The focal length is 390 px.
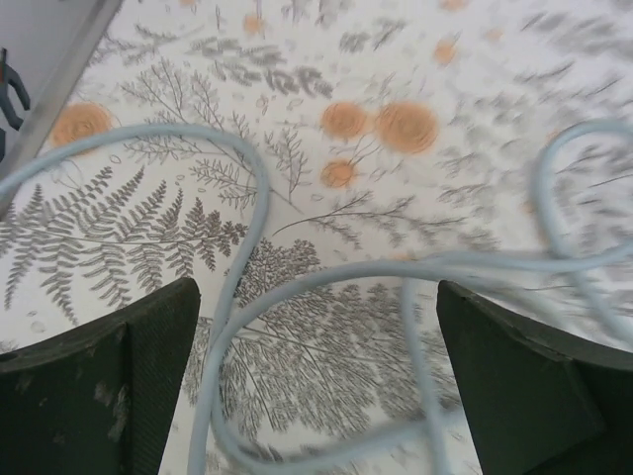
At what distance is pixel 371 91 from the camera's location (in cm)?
26.3

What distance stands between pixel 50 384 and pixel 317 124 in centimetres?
21.9

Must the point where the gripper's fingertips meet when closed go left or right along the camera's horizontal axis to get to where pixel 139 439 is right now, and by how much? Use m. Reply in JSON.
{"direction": "left", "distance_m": 0.047}

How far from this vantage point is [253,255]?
22.9 centimetres

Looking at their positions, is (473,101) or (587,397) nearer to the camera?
(587,397)

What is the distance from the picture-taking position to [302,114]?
25.9 cm

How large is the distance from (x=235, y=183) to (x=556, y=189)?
199mm

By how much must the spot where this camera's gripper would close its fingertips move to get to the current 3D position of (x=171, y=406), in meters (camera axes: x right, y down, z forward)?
(-0.047, 0.035, -0.026)

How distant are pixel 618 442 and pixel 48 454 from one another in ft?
0.320

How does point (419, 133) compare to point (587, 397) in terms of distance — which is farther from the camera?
point (419, 133)

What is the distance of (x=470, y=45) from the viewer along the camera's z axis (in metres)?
0.272

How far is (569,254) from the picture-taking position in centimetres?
22.4

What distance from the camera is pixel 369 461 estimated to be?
0.636ft

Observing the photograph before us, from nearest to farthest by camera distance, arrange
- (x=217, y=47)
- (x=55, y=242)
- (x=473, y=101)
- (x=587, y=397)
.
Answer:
(x=587, y=397)
(x=55, y=242)
(x=473, y=101)
(x=217, y=47)

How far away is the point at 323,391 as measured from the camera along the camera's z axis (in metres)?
0.205

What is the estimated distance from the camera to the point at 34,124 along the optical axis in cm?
26.7

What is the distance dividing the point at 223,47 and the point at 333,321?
209 mm

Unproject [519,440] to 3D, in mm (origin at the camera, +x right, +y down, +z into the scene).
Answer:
(47, 46, 87)

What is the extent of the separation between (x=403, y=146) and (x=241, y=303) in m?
0.140

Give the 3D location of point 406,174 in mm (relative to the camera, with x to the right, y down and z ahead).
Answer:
(59, -40, 243)

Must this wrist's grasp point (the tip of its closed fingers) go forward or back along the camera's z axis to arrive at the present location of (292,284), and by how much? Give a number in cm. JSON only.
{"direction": "forward", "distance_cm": 7.4}

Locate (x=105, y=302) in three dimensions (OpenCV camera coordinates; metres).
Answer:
(-0.121, 0.037, 0.224)

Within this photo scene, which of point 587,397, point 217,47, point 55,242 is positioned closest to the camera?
point 587,397

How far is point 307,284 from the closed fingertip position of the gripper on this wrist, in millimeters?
74

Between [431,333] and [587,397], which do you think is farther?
[431,333]

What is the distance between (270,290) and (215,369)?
52mm

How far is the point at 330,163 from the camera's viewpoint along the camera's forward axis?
0.247m
